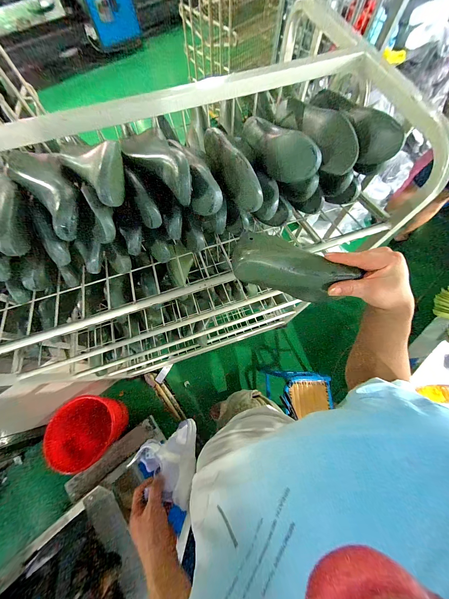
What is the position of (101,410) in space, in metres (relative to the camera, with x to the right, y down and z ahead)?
(-0.676, 0.609, 1.175)

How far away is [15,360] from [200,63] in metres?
2.45

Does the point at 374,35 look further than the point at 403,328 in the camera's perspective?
Yes

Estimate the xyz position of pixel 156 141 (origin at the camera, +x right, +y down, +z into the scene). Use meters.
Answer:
(-0.126, -0.291, 0.395)

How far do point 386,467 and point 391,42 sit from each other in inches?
63.52

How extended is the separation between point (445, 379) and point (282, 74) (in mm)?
1139

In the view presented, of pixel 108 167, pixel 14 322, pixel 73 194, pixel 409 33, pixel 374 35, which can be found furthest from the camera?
pixel 409 33

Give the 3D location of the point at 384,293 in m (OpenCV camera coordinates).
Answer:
(0.241, -0.009, 0.323)

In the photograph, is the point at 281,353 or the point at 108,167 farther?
the point at 281,353

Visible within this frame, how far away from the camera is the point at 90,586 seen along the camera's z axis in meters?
0.55

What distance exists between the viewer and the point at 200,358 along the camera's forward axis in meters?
1.52

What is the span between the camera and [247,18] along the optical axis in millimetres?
1447

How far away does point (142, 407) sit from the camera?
4.723ft

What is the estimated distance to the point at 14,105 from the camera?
0.89m

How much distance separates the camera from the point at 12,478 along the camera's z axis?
1.31 meters

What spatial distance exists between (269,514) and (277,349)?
1.30 metres

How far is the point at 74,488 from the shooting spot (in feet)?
3.62

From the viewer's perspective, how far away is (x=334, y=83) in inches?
19.72

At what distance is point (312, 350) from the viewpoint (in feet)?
4.71

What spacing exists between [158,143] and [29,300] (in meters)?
0.41

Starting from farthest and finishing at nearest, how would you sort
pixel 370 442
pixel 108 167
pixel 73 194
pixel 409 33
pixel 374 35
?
pixel 409 33
pixel 374 35
pixel 73 194
pixel 108 167
pixel 370 442

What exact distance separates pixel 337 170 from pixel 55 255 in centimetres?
53.1
